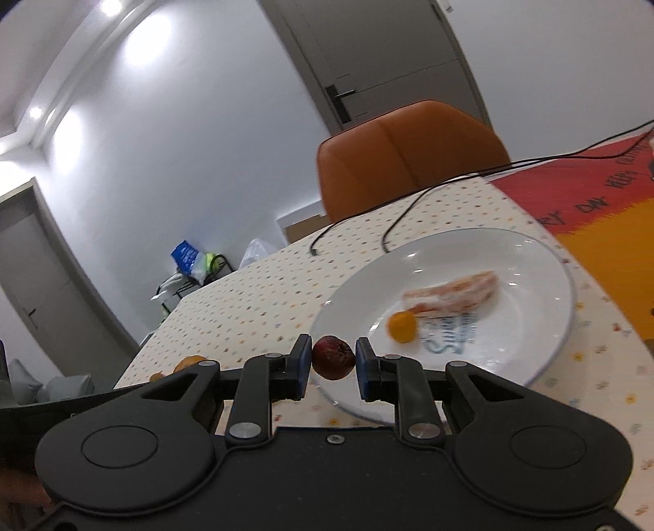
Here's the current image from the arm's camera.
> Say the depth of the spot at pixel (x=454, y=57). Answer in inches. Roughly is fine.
I'd estimate 51 in.
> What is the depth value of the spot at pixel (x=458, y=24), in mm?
It's roughly 1086 mm from the lens.
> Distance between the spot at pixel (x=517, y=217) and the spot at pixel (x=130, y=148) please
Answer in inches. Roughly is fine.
Estimated: 91 in.
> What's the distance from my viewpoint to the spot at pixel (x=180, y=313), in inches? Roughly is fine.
Depth: 23 in.
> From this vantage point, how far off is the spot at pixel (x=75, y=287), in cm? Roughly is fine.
Depth: 206 cm.
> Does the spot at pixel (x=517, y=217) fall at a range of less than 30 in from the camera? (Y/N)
Y
